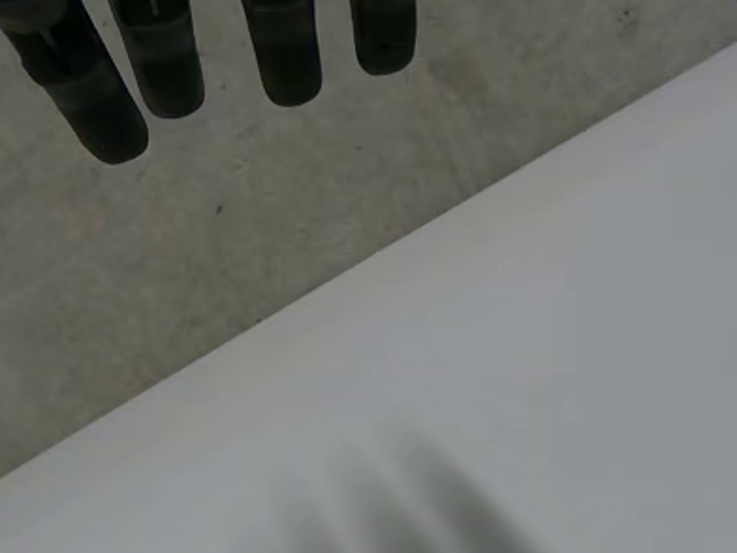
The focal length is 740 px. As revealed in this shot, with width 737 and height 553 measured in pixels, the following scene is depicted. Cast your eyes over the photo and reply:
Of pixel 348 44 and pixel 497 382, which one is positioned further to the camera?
pixel 348 44

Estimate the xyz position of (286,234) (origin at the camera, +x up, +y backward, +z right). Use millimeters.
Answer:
(35, -643, -69)

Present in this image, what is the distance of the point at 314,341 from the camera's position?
536 millimetres

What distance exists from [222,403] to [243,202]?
7.50 inches

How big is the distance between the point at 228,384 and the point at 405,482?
248mm

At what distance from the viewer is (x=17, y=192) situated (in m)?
0.58

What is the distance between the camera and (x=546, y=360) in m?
0.36

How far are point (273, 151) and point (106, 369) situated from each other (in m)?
0.23

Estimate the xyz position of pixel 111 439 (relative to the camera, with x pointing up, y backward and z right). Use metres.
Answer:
(-0.123, -0.555, -0.192)

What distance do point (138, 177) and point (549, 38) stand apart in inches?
15.09

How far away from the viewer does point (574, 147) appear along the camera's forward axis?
2.185 feet

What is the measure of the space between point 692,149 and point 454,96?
0.22 metres

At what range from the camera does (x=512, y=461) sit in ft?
0.97

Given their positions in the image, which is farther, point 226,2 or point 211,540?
point 226,2

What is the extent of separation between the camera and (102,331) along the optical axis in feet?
2.01

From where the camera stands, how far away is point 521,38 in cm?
67.9

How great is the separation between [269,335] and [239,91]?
0.652 feet

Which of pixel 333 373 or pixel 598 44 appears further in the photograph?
pixel 598 44

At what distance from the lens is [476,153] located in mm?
682

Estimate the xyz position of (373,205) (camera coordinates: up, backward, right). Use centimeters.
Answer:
(6.1, -66.2, 0.5)

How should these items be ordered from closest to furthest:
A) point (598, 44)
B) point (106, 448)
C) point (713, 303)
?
1. point (713, 303)
2. point (106, 448)
3. point (598, 44)

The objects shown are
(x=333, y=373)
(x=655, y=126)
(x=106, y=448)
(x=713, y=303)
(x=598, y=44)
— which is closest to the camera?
(x=713, y=303)

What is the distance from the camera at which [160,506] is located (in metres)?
0.41
